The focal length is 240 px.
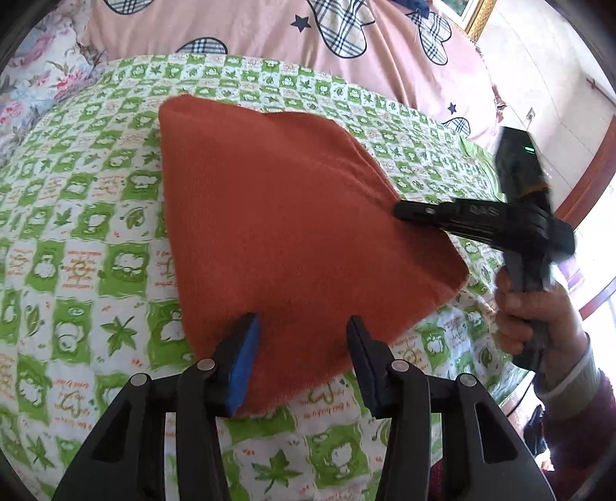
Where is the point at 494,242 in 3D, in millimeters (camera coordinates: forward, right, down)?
(151, 160, -14)

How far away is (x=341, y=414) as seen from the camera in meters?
0.12

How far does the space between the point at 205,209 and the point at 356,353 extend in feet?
0.40

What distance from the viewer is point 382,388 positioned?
68 millimetres

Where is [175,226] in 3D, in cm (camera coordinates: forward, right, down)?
(13.1, -7.9, -2.0)

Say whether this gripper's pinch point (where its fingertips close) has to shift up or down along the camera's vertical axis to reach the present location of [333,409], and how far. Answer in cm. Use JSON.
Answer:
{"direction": "down", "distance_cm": 5.5}

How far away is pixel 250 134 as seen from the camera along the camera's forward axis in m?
0.21

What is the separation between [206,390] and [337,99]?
0.55 m

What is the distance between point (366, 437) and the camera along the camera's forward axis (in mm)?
116

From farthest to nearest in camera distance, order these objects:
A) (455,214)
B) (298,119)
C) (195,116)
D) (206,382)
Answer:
(298,119) > (195,116) > (455,214) > (206,382)

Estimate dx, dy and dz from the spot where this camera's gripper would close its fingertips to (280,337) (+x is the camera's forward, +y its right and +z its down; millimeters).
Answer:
(-8, -12, 7)

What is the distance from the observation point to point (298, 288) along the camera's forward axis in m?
0.14

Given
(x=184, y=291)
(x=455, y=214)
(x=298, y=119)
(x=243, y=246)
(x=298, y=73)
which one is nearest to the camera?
(x=184, y=291)

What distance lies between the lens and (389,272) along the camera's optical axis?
0.563 ft

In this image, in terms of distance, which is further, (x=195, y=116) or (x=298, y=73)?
(x=298, y=73)

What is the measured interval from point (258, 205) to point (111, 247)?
0.385ft

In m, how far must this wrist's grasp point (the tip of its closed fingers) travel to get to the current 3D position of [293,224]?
0.07

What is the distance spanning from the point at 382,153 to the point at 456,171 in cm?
23.7

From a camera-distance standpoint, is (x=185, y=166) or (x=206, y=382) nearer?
(x=206, y=382)

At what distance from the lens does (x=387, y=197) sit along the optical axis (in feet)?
0.74

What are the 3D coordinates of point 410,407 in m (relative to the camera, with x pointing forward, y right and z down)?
(0.054, 0.031, 0.043)

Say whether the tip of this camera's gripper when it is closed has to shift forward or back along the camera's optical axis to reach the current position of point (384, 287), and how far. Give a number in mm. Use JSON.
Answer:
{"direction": "forward", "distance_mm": 33}

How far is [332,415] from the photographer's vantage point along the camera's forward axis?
0.12 meters

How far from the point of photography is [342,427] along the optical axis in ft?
0.38

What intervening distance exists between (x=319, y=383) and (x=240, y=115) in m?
0.27

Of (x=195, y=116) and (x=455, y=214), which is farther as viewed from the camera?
(x=195, y=116)

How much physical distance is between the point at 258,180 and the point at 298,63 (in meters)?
0.45
